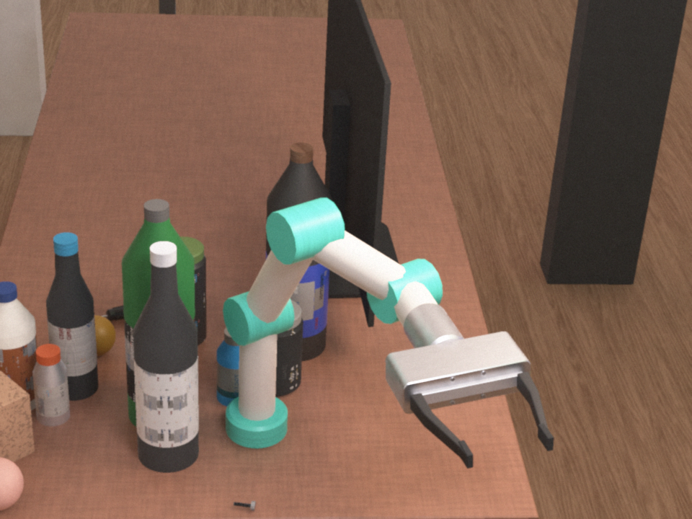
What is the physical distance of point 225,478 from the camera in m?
1.651

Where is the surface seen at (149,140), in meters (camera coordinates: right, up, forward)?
(-0.356, 0.215, 2.427)

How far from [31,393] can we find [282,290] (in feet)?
1.329

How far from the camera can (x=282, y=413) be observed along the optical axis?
1710mm

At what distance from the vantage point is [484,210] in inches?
142.17

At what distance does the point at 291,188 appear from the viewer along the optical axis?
5.728 feet

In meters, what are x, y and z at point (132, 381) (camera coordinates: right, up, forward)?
(-0.270, -0.154, 1.693)

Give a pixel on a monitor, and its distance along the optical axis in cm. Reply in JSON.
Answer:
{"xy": [356, 134], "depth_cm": 189.1}

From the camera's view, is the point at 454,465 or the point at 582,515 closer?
the point at 454,465

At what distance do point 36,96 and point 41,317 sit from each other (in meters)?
1.989

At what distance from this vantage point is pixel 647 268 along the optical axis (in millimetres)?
3395

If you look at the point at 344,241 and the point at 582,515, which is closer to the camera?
the point at 344,241

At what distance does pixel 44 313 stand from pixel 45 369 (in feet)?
0.894

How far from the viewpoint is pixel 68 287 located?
1.690 m

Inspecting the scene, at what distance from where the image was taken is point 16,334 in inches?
66.02

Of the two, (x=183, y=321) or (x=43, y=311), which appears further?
(x=43, y=311)

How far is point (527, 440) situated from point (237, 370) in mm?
1182

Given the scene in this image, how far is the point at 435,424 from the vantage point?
1320 mm
